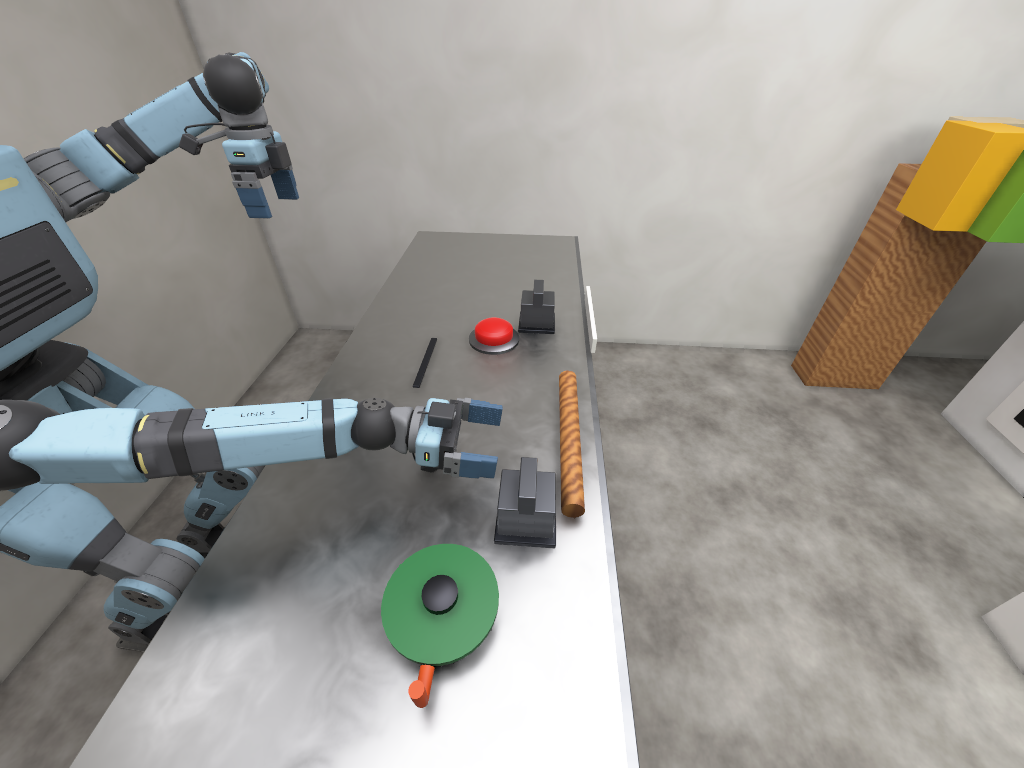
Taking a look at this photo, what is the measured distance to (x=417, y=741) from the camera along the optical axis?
17.82 inches

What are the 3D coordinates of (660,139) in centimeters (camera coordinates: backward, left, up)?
(-190.6, -65.9, 108.5)

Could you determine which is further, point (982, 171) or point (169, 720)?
point (982, 171)

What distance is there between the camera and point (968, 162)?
1.475 m

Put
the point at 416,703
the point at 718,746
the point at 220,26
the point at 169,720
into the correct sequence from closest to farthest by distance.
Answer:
1. the point at 416,703
2. the point at 169,720
3. the point at 718,746
4. the point at 220,26

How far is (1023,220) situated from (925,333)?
1155 millimetres

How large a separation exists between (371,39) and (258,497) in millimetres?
1923

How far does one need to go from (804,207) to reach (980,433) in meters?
1.296

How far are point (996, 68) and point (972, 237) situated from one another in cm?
63.3

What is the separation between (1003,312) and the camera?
2304mm

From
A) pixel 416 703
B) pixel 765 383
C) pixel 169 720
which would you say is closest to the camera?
pixel 416 703

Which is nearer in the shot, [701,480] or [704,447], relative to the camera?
[701,480]

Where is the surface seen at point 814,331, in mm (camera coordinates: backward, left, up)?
(-2248, -1585, 275)

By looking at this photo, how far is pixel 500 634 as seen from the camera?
532 millimetres

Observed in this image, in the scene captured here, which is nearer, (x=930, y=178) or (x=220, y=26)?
(x=930, y=178)

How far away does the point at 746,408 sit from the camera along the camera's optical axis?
2.167m

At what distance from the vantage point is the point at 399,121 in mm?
1935

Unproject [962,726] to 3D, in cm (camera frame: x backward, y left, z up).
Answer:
(-118.6, -124.5, -94.6)

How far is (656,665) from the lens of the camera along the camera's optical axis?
129.5 centimetres

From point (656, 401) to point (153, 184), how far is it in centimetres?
235.3

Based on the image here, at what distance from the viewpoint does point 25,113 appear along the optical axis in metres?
1.236

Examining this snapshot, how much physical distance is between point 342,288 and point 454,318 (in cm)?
168.3

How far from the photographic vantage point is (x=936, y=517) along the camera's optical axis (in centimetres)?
169.1
